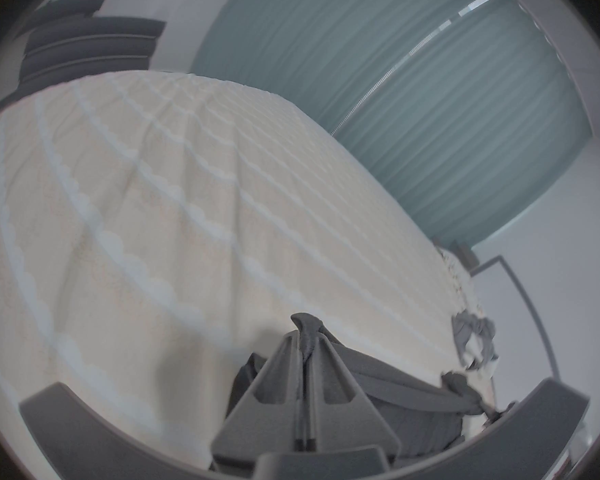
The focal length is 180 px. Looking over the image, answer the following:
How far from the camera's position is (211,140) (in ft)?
0.810

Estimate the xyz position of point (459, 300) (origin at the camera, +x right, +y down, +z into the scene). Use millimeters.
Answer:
(969, 362, 804)

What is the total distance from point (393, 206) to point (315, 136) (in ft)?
1.771

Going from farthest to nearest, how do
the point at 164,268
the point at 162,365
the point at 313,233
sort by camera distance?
the point at 313,233 > the point at 164,268 > the point at 162,365

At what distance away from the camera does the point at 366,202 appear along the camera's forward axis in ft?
1.843

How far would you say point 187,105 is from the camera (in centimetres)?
25.5

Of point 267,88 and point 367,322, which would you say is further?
point 267,88

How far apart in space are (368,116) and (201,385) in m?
1.601

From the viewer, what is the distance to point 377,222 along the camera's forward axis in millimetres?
506

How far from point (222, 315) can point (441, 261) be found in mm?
1412

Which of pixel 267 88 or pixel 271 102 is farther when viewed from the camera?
pixel 267 88

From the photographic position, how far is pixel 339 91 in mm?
1099

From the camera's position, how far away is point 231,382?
0.101 meters

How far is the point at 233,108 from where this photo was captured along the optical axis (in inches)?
14.45

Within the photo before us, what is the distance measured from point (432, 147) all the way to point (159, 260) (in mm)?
1692

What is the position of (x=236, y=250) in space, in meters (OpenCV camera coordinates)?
(-0.063, 0.010, 0.169)

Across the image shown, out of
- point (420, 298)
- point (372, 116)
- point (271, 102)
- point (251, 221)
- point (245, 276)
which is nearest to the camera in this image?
point (245, 276)

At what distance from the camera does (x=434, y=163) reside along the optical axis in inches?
45.70

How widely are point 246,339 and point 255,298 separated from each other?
0.125 ft

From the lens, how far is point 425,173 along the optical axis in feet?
4.039

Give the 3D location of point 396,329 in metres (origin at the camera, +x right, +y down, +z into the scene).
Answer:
(0.167, 0.154, 0.261)

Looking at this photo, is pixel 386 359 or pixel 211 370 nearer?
pixel 211 370

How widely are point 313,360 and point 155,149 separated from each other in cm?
26.7
